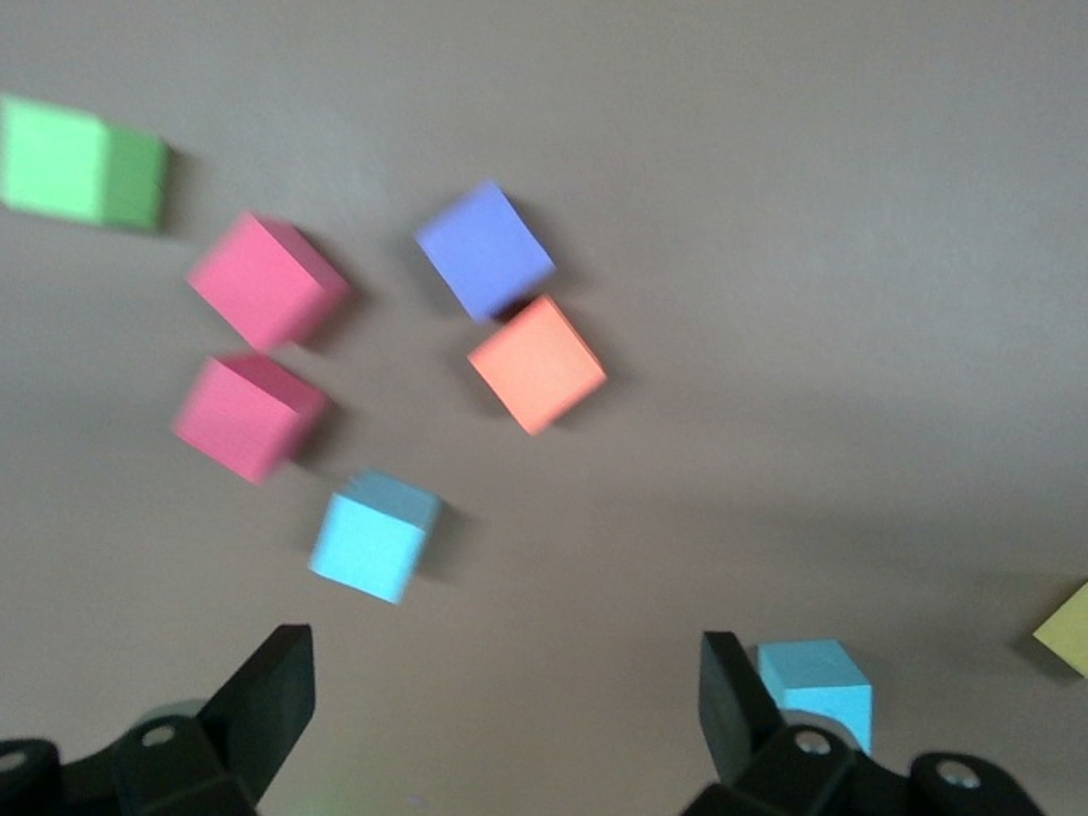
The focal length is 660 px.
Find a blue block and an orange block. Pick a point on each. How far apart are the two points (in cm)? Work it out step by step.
Blue block: at (481, 247), depth ≈ 39.8 cm
Orange block: at (538, 366), depth ≈ 41.2 cm
Offset in the image plane ≈ 7.8 cm
Depth offset = 41.2 - 39.8 = 1.4 cm
Distance = √(offset in the image plane² + depth offset²) = √(7.8² + 1.4²) = 7.9 cm
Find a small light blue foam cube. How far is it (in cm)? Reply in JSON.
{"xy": [810, 675], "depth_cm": 46.9}
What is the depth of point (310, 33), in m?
0.430
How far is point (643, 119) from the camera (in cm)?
43.7
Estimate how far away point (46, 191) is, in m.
0.397
